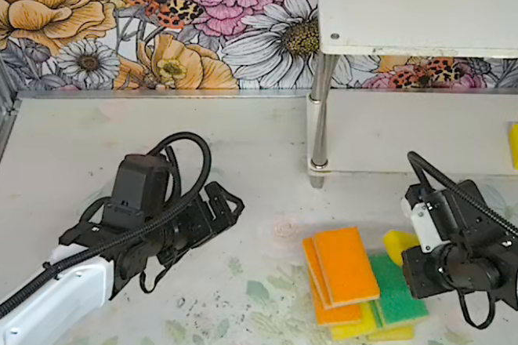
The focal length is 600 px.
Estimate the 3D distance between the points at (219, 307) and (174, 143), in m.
0.30
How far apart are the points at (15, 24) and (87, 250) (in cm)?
73.5
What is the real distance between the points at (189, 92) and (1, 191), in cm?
42.5
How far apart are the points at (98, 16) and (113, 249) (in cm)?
65.7
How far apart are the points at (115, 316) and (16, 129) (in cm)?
48.2
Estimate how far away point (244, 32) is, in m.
1.17
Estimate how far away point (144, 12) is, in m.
1.14
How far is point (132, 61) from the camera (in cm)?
123.1
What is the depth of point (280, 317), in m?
0.93
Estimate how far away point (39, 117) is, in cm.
122.1
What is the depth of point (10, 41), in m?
1.19
